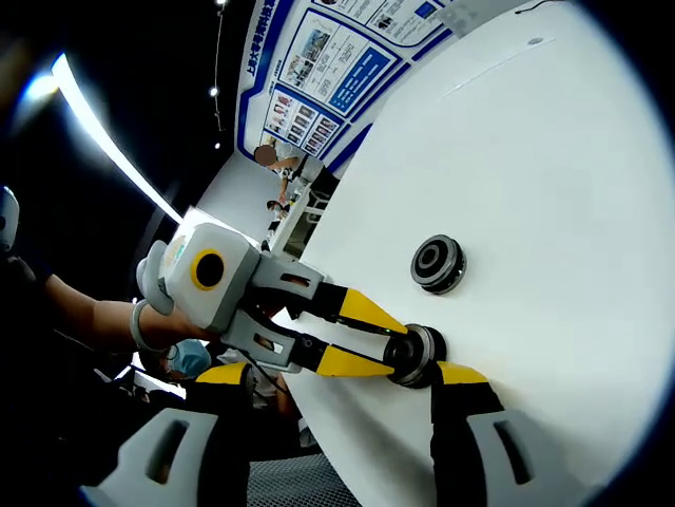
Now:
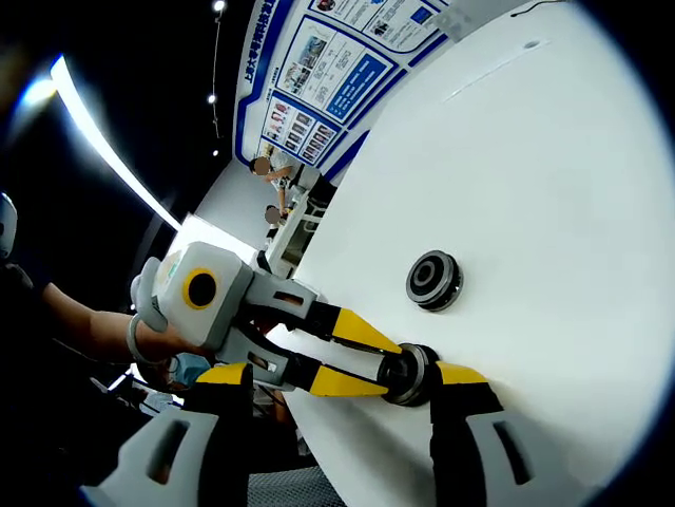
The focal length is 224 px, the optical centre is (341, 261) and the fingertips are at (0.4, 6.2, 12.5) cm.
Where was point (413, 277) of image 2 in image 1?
[418, 260]
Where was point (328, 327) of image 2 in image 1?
[335, 308]
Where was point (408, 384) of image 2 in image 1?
[414, 365]
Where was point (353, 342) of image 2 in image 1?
[360, 322]
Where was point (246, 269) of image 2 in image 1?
[253, 252]
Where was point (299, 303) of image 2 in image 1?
[305, 284]
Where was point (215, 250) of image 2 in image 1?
[223, 231]
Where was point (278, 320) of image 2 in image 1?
[284, 303]
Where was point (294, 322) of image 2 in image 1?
[301, 304]
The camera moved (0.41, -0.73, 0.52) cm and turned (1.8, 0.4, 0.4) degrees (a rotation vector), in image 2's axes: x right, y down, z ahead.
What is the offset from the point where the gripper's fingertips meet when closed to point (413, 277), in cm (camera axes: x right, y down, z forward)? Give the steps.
Match in image 1: (418, 260)
Lens distortion: small
With the camera's turn undone = (418, 260) rotated by (-1.8, -0.4, -0.4) degrees = (416, 267)
Disparity in y = 267 - 277 = -10 px
Pixels from centre = 267 - 261 = 6 px
Depth = (focal length · move down - pixels from centre · move ahead) / disparity = (224 · (-0.73) - 6 · 0.52) / (-10) = (-163.52 - 3.12) / (-10) = -166.64 / (-10) = 16.7 cm
Right of the camera ≈ 5.6 cm
Down from the camera ≈ 1.2 cm
Offset = (right, down, depth) - fingertips = (5.6, 1.2, 16.7) - (0.4, 6.2, 12.5) = (5.2, -5.0, 4.2) cm
Would closing now pinch that exact spot? no
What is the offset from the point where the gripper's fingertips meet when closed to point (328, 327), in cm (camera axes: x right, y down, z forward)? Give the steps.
Match in image 1: (335, 308)
Lens distortion: too large to triangulate
Estimated depth ≈ 14.1 cm
Right of the camera ≈ -0.9 cm
Down from the camera ≈ 4.3 cm
Offset = (right, down, depth) - fingertips = (-0.9, 4.3, 14.1) - (0.4, 6.2, 12.5) = (-1.3, -1.9, 1.6) cm
Would closing now pinch that exact spot? no
